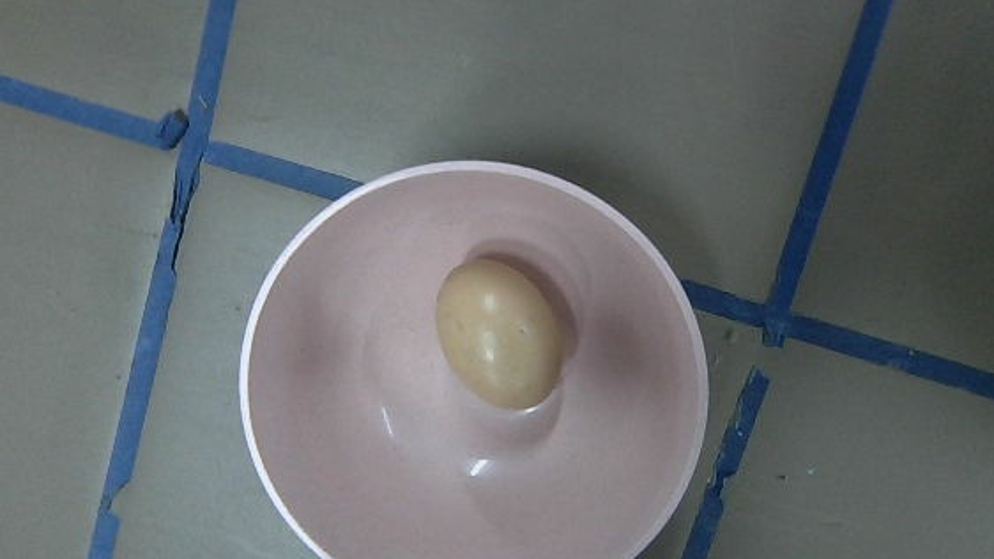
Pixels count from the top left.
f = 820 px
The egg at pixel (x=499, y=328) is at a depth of 11 in.
